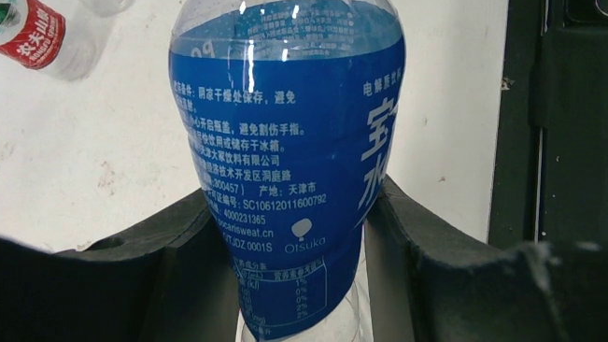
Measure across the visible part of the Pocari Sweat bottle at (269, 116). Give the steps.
True span ≈ 4.6 cm
Edges: (181, 116), (395, 116)
Apparent span = 395 − 181 = 214 px
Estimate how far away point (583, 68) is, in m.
0.324
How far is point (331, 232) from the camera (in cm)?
9.4
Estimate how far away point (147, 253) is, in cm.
6.2
